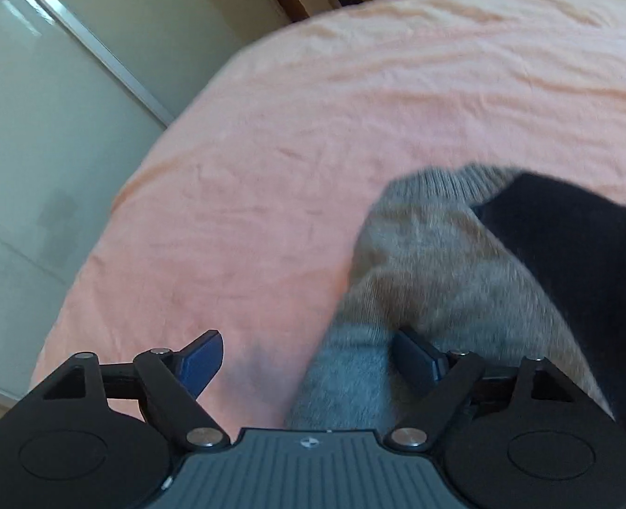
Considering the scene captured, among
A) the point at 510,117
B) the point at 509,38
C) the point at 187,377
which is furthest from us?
the point at 509,38

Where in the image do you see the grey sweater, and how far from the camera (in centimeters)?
[430, 259], 13.5 centimeters

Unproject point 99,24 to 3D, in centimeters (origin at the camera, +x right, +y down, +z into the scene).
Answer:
(-51.9, -56.1, 59.0)

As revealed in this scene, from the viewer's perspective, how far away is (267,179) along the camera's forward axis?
0.298 metres

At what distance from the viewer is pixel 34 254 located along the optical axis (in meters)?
0.542

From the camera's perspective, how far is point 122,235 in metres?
0.403

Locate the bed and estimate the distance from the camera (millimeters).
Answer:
(360,96), 299 millimeters

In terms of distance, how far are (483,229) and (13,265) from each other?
0.766m

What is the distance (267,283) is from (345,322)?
0.103 meters

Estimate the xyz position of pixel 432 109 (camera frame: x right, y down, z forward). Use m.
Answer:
(0.093, -0.112, 0.243)

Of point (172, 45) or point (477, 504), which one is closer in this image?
point (477, 504)

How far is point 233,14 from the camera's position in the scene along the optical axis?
3.126 feet

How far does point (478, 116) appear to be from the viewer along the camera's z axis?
0.217 meters

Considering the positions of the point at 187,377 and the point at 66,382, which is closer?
the point at 66,382

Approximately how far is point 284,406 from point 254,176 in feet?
0.679

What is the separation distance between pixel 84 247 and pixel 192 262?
1.724 feet

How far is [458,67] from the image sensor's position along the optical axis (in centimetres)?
25.4

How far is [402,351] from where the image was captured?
0.383ft

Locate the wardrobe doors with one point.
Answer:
(10,129)

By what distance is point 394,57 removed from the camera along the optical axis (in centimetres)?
30.9
